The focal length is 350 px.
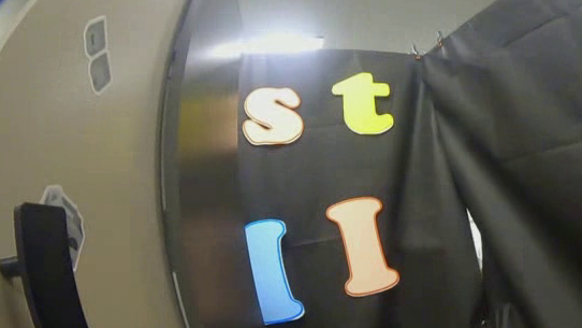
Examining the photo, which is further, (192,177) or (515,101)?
(515,101)

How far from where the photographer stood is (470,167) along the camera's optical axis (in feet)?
2.912

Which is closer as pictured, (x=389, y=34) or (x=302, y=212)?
(x=302, y=212)

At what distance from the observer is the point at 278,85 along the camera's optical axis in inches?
46.74

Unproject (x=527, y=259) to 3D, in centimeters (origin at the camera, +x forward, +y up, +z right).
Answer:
(61.6, -23.6, 53.0)

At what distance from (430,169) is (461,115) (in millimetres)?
222

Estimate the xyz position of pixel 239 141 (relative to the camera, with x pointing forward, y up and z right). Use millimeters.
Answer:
(1071, 82, -162)

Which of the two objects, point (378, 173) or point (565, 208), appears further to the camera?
point (378, 173)

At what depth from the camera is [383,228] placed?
0.986m

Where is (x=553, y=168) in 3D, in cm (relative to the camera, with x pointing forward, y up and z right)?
(55.2, 1.5, 51.8)

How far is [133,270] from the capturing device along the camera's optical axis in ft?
0.827

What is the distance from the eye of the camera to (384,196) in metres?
1.031

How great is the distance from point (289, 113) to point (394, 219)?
517mm

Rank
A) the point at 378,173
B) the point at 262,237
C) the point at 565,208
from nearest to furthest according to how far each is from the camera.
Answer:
the point at 565,208, the point at 262,237, the point at 378,173

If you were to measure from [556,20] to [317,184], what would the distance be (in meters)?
0.820

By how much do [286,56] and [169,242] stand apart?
3.596 feet

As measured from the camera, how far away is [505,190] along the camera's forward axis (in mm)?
737

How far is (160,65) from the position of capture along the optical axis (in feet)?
1.127

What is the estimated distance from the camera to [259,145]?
1.075 metres

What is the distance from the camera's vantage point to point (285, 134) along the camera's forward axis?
1096mm

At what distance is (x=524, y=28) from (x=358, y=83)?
2.075ft

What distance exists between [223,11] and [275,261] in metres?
0.664

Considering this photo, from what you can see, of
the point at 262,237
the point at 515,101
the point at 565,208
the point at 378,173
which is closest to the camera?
the point at 565,208
